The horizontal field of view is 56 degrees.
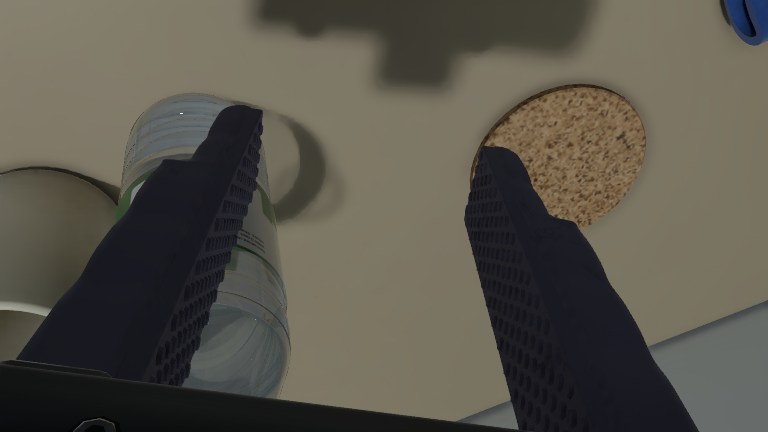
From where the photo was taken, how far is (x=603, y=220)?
437mm

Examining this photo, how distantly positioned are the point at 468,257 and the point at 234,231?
27.3 centimetres

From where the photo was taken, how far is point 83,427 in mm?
70

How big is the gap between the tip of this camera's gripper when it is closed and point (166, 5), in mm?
152

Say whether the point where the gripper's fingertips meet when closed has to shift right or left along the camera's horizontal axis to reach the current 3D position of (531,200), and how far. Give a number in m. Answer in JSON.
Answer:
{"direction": "right", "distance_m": 0.040}

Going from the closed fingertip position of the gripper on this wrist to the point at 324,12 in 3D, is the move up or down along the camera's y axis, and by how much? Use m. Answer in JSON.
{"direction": "up", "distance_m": 0.076}

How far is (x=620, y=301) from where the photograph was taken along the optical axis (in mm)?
135

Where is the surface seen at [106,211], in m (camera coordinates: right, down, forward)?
(-0.131, -0.002, 0.343)

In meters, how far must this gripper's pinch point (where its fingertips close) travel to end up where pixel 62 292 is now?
0.15

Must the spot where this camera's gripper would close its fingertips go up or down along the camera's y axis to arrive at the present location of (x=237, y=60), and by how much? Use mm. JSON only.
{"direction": "up", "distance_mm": 56}

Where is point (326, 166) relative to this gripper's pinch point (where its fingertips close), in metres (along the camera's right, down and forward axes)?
(-0.025, -0.011, 0.165)

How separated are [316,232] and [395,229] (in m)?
0.04

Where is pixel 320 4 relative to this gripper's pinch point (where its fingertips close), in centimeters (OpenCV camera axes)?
(-2.3, -7.9, 11.3)

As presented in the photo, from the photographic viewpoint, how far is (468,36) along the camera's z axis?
345mm

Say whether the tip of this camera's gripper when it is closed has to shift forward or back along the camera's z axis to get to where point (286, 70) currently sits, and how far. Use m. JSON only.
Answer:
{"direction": "forward", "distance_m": 0.129}

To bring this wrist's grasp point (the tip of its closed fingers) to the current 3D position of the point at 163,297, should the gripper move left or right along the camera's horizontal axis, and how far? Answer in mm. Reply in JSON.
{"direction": "left", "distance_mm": 29}

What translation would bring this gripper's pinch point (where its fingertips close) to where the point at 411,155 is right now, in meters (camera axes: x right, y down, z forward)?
(0.019, -0.017, 0.172)

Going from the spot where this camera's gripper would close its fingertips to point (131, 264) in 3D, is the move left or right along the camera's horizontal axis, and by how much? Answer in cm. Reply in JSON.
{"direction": "left", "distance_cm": 3.6}

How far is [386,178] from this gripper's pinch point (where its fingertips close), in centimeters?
17.8

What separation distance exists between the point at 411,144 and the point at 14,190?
0.614 ft
